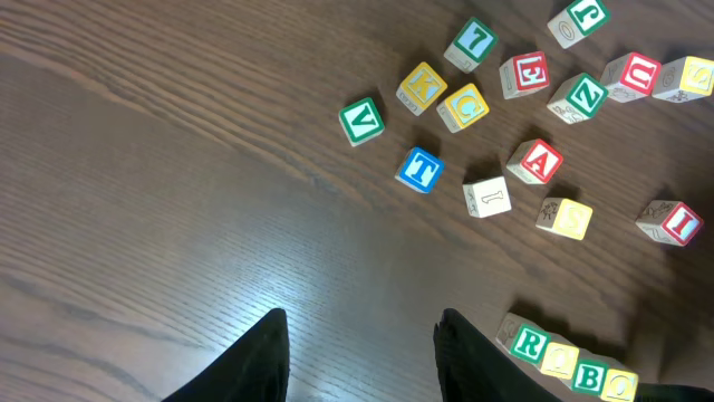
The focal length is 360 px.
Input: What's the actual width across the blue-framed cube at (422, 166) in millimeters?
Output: 32 mm.
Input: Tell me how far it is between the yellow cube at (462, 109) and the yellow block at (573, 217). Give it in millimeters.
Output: 136 mm.
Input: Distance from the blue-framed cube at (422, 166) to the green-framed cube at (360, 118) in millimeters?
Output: 66 mm.
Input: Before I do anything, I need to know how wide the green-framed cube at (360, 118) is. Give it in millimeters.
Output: 33 mm.
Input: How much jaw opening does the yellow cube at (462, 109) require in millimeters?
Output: 36 mm.
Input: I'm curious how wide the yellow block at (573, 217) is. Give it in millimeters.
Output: 29 mm.
